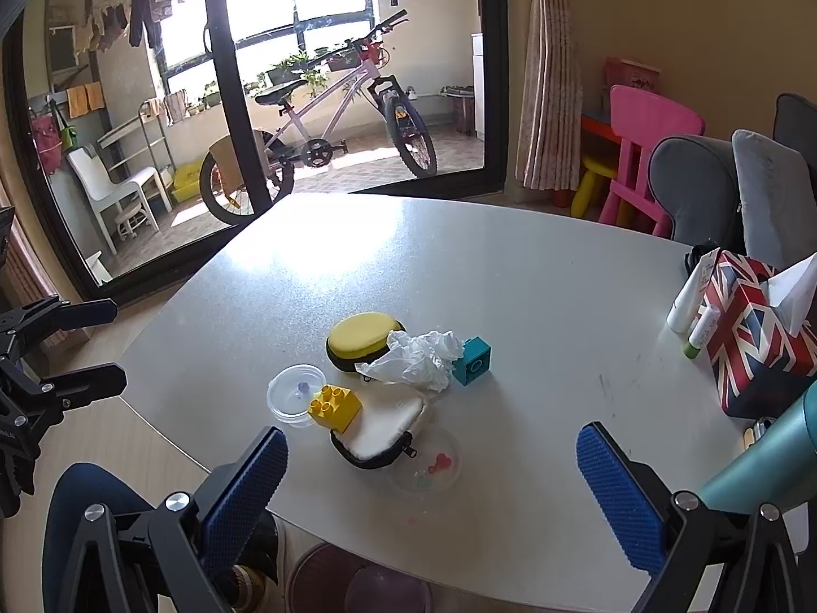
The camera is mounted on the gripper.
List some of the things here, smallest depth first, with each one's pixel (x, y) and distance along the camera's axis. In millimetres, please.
yellow toy block: [335, 408]; 264 mm
clear plastic container: [435, 466]; 264 mm
white tube: [708, 321]; 275 mm
crumpled white tissue: [426, 360]; 276 mm
teal toy block: [475, 361]; 307 mm
white tube: [684, 310]; 318 mm
clear plastic container: [289, 395]; 321 mm
pink plastic chair: [642, 118]; 790 mm
bicycle: [411, 137]; 1584 mm

